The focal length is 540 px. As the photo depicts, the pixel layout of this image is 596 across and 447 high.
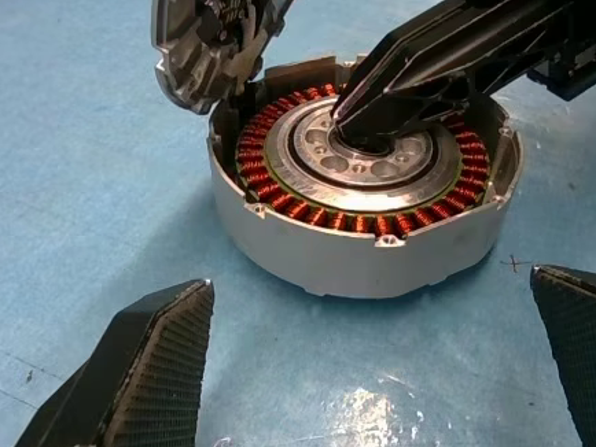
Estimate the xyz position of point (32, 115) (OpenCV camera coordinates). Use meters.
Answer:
(-0.096, -0.039, 0.199)

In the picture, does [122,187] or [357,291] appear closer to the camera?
[357,291]

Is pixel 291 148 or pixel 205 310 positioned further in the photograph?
pixel 291 148

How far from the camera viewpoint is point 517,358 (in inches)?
5.57

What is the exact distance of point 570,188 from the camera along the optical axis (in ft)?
0.608

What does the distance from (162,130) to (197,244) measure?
5.5 cm

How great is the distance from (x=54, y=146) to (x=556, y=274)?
0.541 ft

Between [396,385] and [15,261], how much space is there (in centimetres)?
11.2

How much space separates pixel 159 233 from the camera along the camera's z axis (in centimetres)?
16.6

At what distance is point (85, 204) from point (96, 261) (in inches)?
0.93

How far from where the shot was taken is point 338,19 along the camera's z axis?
25.4 centimetres

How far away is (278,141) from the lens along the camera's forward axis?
0.155m

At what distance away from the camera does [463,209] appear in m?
0.140

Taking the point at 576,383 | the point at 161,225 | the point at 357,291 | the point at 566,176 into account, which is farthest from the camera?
the point at 566,176

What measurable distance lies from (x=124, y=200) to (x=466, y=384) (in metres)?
0.116

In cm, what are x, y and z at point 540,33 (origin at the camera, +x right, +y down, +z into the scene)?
(6.6, -5.2, 14.2)

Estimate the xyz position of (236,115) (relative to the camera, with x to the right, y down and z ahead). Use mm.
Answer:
(-18, -32, 163)

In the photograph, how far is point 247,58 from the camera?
0.516ft

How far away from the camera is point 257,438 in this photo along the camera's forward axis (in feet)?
0.413

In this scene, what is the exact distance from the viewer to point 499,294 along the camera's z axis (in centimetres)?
15.5

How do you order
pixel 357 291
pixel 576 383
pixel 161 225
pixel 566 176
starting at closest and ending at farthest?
pixel 576 383, pixel 357 291, pixel 161 225, pixel 566 176

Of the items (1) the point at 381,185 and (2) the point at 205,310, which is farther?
(1) the point at 381,185

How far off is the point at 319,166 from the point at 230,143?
0.031 m
